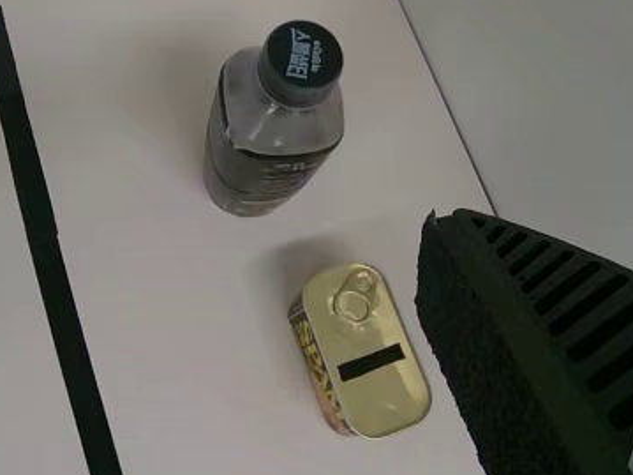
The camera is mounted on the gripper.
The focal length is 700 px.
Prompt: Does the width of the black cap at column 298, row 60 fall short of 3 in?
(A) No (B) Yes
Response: (B) Yes

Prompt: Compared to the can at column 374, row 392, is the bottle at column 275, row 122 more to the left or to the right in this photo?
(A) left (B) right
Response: (A) left

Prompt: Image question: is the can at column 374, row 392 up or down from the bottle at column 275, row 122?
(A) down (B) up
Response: (A) down

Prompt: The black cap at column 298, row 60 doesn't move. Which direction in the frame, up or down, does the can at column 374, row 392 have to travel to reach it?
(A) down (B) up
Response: (B) up

